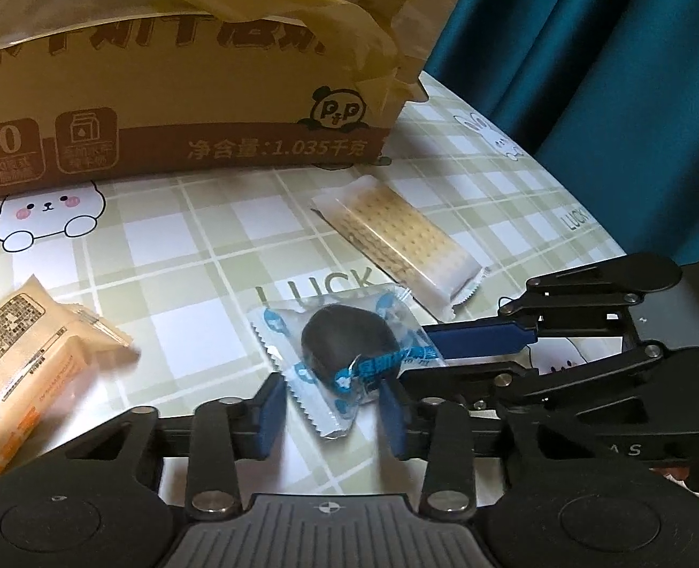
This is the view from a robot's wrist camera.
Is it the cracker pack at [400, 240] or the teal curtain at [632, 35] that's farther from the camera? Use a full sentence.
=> Of the cracker pack at [400, 240] and the teal curtain at [632, 35], the one sitting further away is the teal curtain.
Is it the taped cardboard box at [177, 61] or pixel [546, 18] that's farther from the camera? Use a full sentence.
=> Of the taped cardboard box at [177, 61] and pixel [546, 18], the one sitting further away is pixel [546, 18].
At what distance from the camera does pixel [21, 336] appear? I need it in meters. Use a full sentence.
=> Along the camera's viewing axis, pixel [21, 336] is 0.093 m out.
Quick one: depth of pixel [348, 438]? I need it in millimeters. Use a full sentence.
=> Measured from the camera, pixel [348, 438] is 144 mm away.
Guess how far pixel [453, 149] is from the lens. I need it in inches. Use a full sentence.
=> Pixel [453, 149] has a depth from the camera of 14.1 in.
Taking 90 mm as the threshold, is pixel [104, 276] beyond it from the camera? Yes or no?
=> yes
